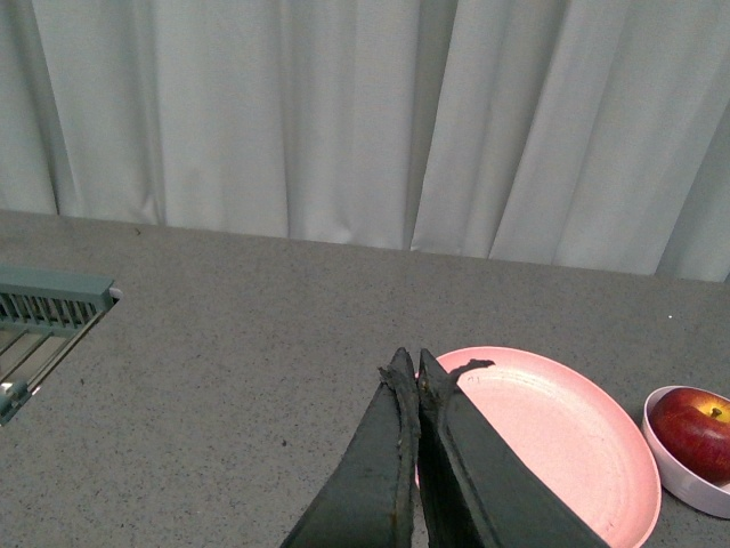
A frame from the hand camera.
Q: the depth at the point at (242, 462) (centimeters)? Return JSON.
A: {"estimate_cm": 40.1}
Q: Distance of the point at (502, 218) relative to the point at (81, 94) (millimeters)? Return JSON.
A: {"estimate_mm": 643}
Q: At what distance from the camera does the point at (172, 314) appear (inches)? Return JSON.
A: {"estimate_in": 22.5}
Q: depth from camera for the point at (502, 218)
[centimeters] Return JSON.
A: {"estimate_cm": 68.8}
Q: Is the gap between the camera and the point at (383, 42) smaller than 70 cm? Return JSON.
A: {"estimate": true}
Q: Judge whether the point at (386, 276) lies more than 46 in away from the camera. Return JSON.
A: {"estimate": false}
